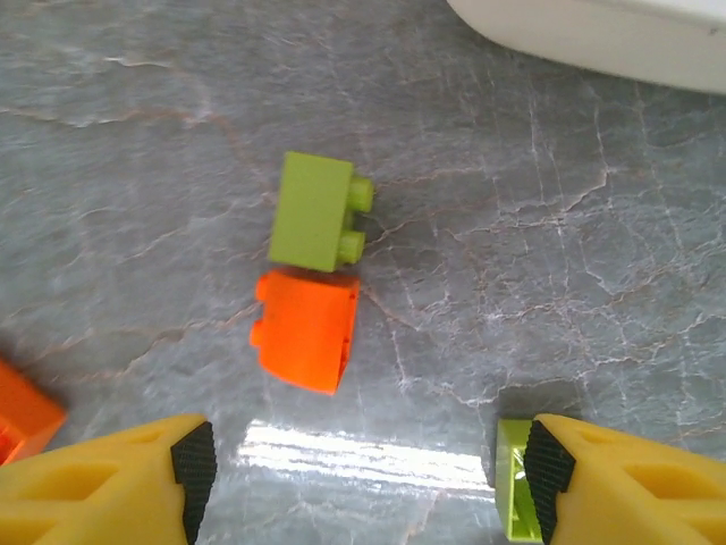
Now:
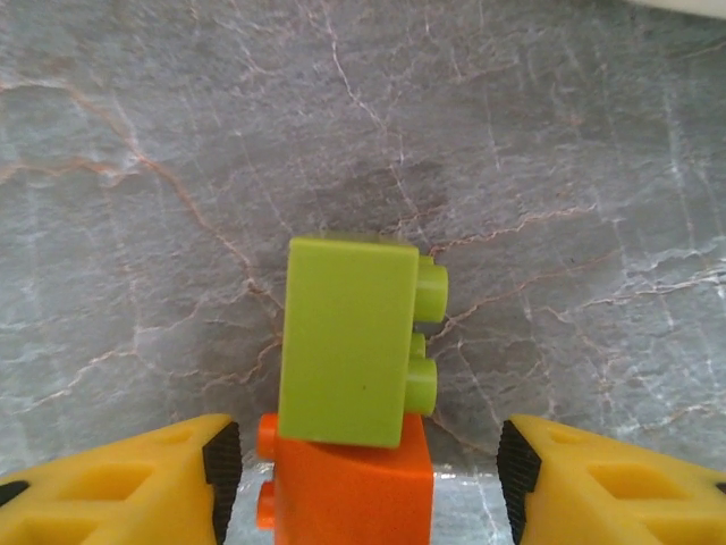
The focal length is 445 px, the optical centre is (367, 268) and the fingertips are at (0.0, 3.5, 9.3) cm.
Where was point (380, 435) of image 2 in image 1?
[322, 263]
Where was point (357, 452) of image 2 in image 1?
[311, 278]
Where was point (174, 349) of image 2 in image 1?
[212, 233]
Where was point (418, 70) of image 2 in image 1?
[379, 75]
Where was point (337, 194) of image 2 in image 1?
[323, 146]
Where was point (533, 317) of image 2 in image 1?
[438, 235]
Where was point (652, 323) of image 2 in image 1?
[515, 247]
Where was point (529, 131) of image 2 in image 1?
[444, 117]
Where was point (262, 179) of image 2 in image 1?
[279, 132]
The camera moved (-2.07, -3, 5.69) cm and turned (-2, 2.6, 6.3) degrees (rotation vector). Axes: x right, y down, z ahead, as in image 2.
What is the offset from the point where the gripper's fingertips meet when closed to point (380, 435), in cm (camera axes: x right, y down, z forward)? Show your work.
Match in image 1: (322, 263)
Lens distortion: small
Corrected for the turn = (322, 263) rotated by (2, -2.6, -6.3) degrees = (300, 254)
Disparity in y = 254 - 435 = -181 px
Pixels from centre = 254 - 268 = -14 px
Depth = (focal length * move down - pixels from centre * move ahead) / disparity = (445 * (-3) - (-14) * 5.69) / (-181) = (-1335 - (-79.66)) / (-181) = -1255.34 / (-181) = 6.9 cm
Right of the camera = (x - centre x) * depth / focal length = (380 - 367) * 6.9 / 445 = 0.2 cm
Down from the camera = (y - centre y) * depth / focal length = (435 - 268) * 6.9 / 445 = 2.6 cm
Offset = (right, down, depth) - fingertips = (0.2, 2.6, 6.9) - (0.0, 3.5, 9.3) = (0.2, -0.9, -2.4) cm
Between the fingers? no
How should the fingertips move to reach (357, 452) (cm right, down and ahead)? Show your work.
Match in image 1: (311, 278)
Lens distortion: small
Corrected for the turn = (311, 278) rotated by (2, -2.6, -6.3) degrees = (291, 270)
Disparity in y = 270 - 452 = -182 px
Pixels from centre = 270 - 268 = 2 px
Depth = (focal length * move down - pixels from centre * move ahead) / disparity = (445 * (-3) - 2 * 5.69) / (-182) = (-1335 - 11.38) / (-182) = -1346.38 / (-182) = 7.4 cm
Right of the camera = (x - centre x) * depth / focal length = (357 - 367) * 7.4 / 445 = -0.2 cm
Down from the camera = (y - centre y) * depth / focal length = (452 - 268) * 7.4 / 445 = 3.1 cm
Offset = (right, down, depth) - fingertips = (-0.2, 3.1, 7.4) - (0.0, 3.5, 9.3) = (-0.2, -0.4, -1.9) cm
Between the fingers? maybe
